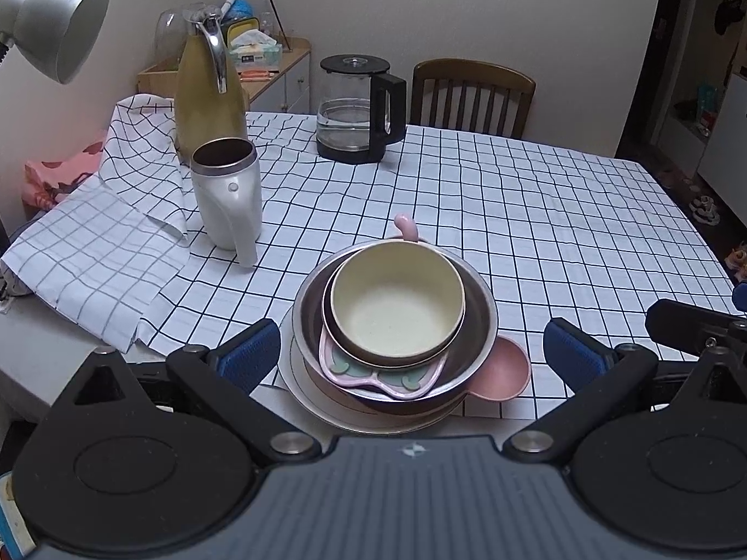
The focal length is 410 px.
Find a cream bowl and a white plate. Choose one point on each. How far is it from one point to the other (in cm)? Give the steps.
Cream bowl: pixel (397, 299), depth ≈ 37.2 cm
White plate: pixel (315, 394), depth ≈ 34.7 cm
Offset in the image plane ≈ 11.5 cm
Depth offset = 37.2 - 34.7 = 2.5 cm
Straight-line distance = √(offset in the image plane² + depth offset²) = √(11.5² + 2.5²) = 11.8 cm
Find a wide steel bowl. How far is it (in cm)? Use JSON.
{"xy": [470, 349], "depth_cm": 33.5}
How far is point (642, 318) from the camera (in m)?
0.497
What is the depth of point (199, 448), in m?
0.052
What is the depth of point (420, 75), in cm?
137.6
